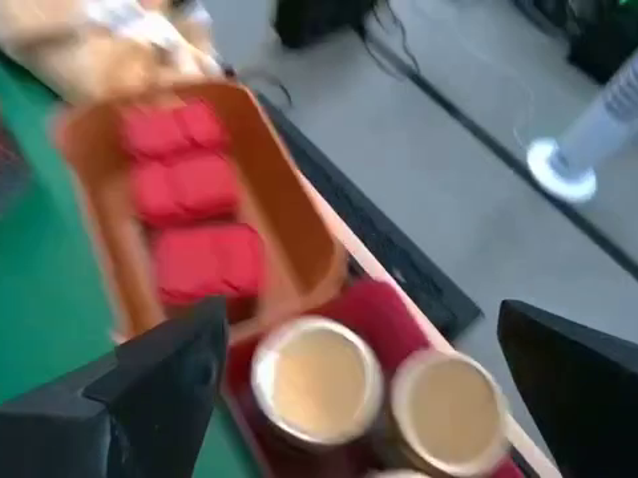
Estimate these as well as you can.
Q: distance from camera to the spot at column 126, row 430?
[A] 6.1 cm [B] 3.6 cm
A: [A]
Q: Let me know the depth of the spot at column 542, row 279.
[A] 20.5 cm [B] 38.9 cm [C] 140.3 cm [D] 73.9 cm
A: [C]
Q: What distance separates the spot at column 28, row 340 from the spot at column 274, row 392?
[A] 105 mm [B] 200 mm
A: [B]
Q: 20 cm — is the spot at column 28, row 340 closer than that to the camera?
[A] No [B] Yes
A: [A]
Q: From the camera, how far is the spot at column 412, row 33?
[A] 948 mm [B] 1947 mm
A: [B]
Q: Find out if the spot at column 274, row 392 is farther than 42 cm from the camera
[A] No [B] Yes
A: [A]
